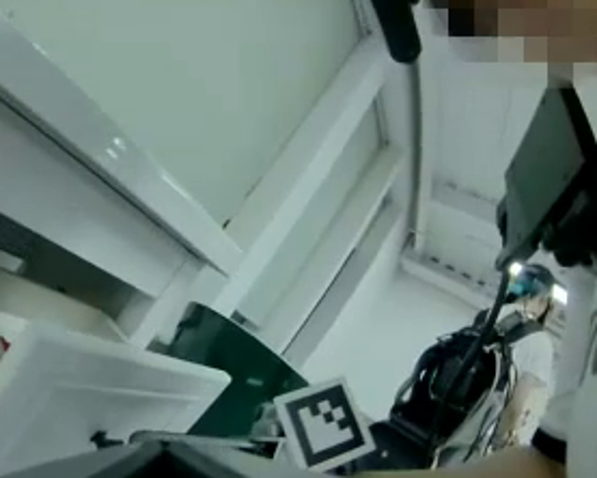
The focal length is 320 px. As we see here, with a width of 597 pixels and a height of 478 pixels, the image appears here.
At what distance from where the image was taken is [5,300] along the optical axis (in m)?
0.29

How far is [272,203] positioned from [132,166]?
1304 millimetres

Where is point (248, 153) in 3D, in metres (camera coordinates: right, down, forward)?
(-0.216, -0.400, 1.522)

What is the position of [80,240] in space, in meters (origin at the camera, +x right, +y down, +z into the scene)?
(-0.244, -0.005, 0.315)

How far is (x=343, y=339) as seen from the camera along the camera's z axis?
3739 mm

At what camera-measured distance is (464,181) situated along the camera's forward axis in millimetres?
3110

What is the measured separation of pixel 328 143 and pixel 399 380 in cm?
323.9

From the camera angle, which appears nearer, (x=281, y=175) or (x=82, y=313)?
(x=82, y=313)

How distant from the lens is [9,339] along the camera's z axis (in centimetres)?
26.4

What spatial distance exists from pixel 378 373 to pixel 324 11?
3.71 m

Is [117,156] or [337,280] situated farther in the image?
[337,280]

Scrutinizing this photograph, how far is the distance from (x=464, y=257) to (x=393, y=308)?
41.32 inches

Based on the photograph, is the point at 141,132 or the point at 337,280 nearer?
the point at 141,132

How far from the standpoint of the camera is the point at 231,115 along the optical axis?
1.34 m

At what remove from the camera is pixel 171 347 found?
3.352ft

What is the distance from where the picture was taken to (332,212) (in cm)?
251.7

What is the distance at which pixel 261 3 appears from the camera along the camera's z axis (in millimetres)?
1245

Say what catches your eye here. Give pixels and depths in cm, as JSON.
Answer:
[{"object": "open drawer", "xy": [76, 392], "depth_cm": 17.6}]
